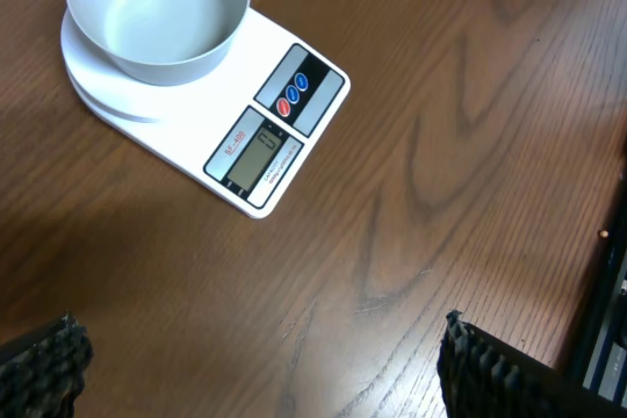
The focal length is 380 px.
> Along the viewing direction, how far away is the scale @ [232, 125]?
Its depth is about 29.9 cm.
> I'd like the distance from the camera to the display.
30.3 cm.
> Is the scale on the left or right of the gripper as seen in the photo?
Confirmed: left.
